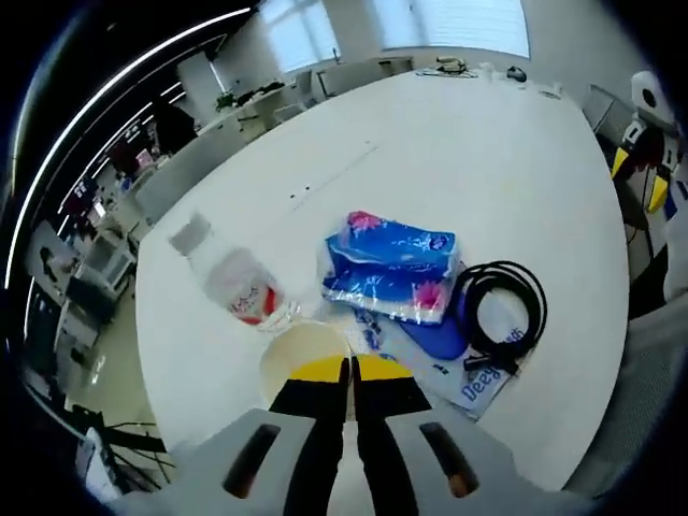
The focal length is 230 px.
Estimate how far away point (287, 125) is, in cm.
80.3
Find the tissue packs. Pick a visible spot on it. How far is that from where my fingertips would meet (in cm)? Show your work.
Where the fingertips would meet: pixel (346, 343), depth ≈ 12.4 cm
Tissue packs: pixel (389, 266), depth ≈ 22.1 cm
Ahead = object depth − fingertip depth = 22.1 − 12.4 = 9.7 cm
Right of the fingertips ≈ 4.1 cm
Down from the fingertips ≈ -4.0 cm
Distance = √(ahead² + right² + down²) = √(9.7² + 4.1² + (-4.0)²) = 11.3 cm
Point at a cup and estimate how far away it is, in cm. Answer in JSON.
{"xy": [301, 353], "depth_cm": 13.5}
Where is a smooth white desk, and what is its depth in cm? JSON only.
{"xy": [484, 161], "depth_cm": 35.7}
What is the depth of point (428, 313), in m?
0.204
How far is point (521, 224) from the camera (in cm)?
25.5
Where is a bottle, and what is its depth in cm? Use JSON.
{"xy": [231, 277], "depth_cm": 15.6}
